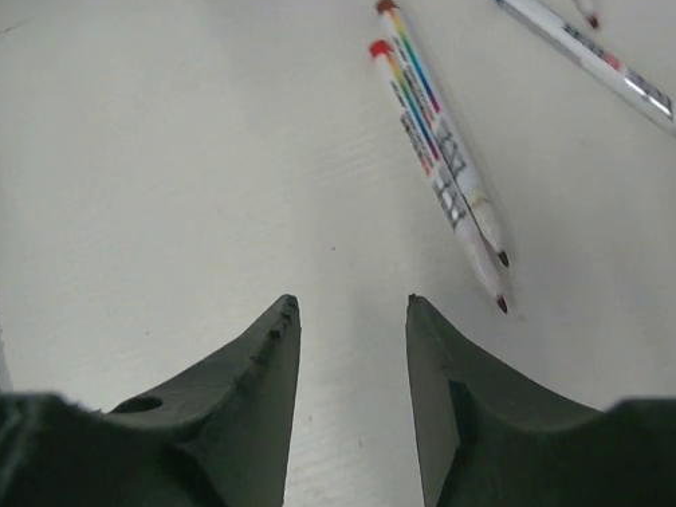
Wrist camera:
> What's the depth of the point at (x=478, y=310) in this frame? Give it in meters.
0.23 m
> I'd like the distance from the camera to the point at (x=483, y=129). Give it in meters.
0.23 m
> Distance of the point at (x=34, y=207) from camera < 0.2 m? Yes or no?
no
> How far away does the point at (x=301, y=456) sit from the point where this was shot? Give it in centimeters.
24 cm
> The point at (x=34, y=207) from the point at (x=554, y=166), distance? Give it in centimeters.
26 cm
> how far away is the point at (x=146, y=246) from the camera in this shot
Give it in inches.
10 in
